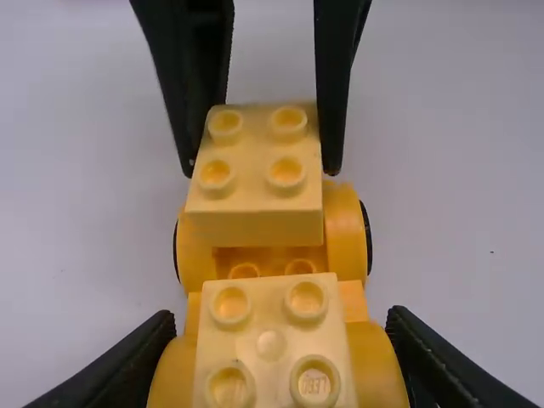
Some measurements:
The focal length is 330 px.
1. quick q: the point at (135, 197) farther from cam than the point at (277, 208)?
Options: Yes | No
Yes
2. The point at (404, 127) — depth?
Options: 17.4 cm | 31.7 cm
17.4 cm
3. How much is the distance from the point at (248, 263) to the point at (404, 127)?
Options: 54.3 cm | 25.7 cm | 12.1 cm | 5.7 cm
12.1 cm
